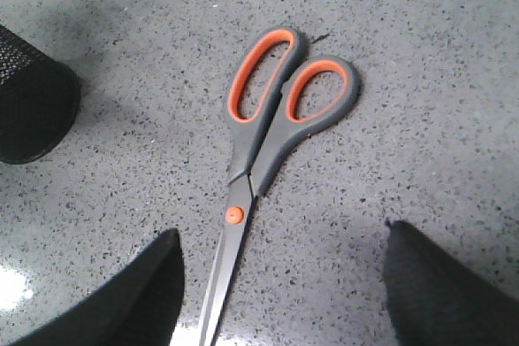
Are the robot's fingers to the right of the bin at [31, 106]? Yes
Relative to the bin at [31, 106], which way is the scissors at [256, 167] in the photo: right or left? Right
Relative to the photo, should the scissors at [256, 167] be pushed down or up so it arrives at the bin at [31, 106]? Up
